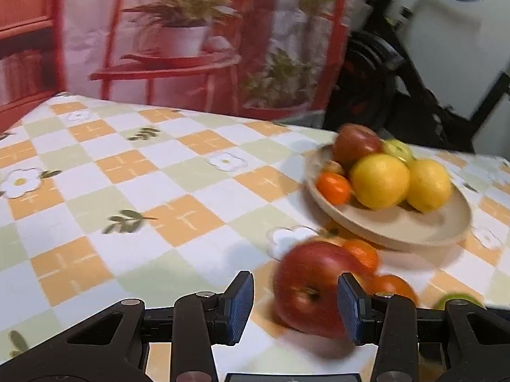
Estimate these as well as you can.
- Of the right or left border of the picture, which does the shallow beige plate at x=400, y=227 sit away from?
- left
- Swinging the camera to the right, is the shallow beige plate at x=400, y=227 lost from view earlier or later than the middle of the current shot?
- later
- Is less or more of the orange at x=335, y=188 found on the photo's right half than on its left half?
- more
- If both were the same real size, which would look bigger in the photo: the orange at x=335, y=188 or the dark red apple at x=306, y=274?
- the dark red apple
